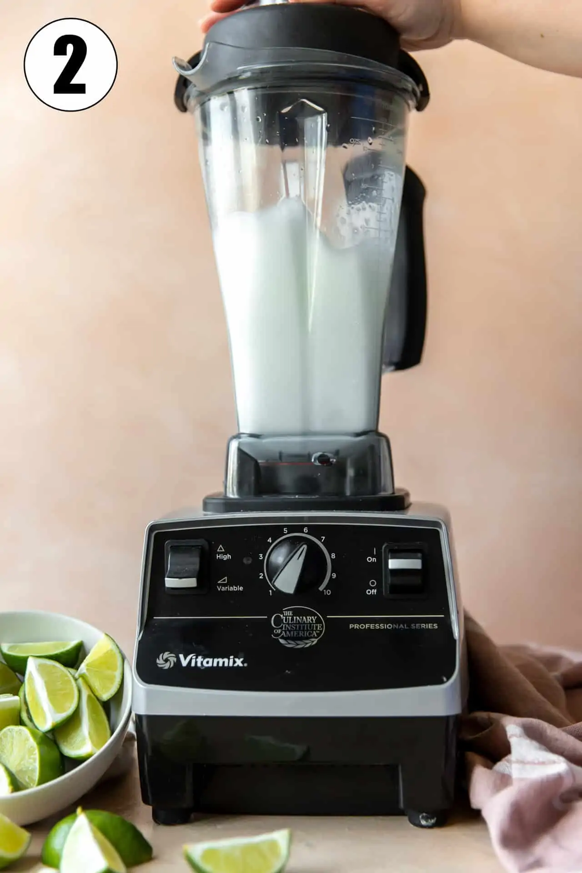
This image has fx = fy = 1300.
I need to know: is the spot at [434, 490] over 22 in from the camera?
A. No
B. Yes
B
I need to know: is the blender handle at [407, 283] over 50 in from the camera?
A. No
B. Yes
A
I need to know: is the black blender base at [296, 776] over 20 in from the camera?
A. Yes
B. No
A
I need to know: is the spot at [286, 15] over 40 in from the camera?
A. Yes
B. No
B
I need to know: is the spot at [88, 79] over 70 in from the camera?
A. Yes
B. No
B
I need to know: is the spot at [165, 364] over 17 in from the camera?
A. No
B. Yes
B
